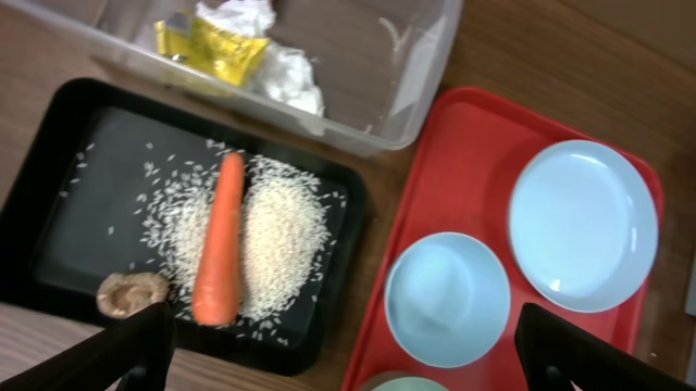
- Is the black tray at x=61, y=251 to the right of the parallel jaws?
a: No
b: Yes
- a
- With the carrot as the reference, is the black tray at x=61, y=251 to its left or right in the image?
a: left
b: right
- a
- Suppose the gripper extends 25cm forward. Do the fingertips end up short of the point level with the carrot?
a: Yes
b: No
- b
